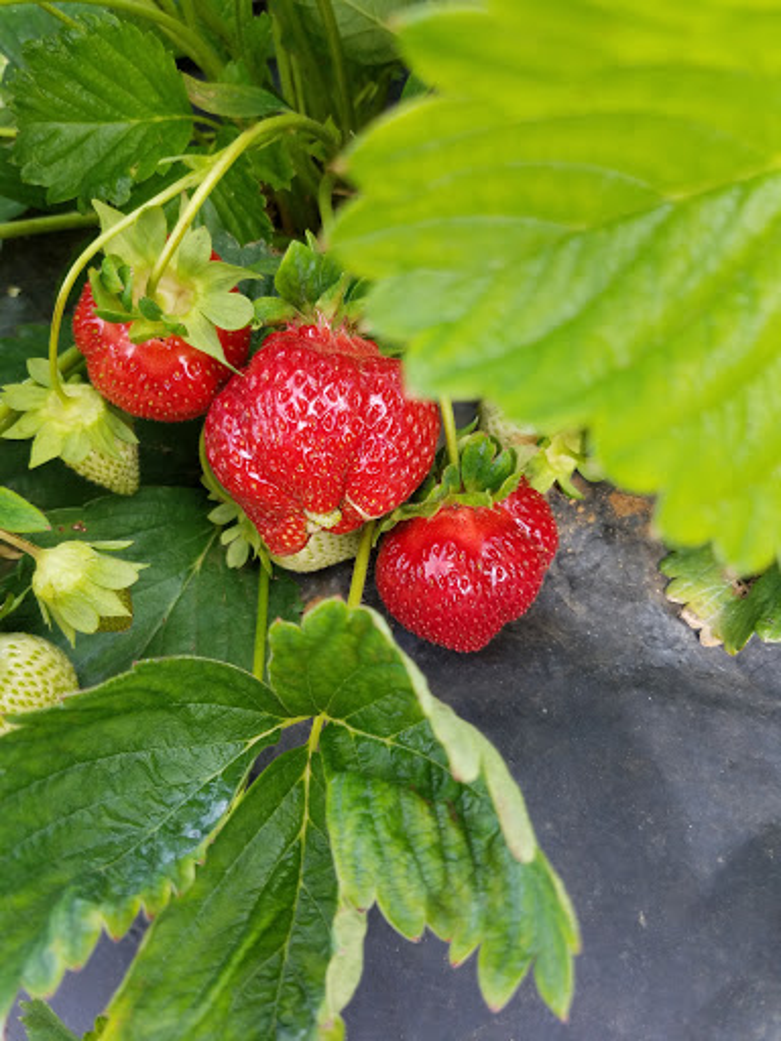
Judging by the image, how wide do you think the ripe red strawberry at <318, 436> is? Reply in plain English. Close to 0.043 m.
how long is the thing, the strawberry calyx at <177, 287>
Reply in plain English. Maybe 0.036 m.
If I drew a straight line from the strawberry calyx at <177, 287> to the ripe red strawberry at <318, 436>, how long would it be? Reply in plain English. Estimated: 0.039 m.
From where this photo was taken, how far away is the strawberry calyx at <177, 287>? Reply in plain English. Depth: 0.286 m.
Depth to the green leaf at <424, 808>, please. Reply in plain English. That's 0.270 m.
How long is the green leaf at <424, 808> in actual size? Reply in plain English. 0.081 m.
Need the farther of the unripe green strawberry at <322, 552> and the ripe red strawberry at <318, 436> from the camera. Reply in plain English. The unripe green strawberry is deeper.
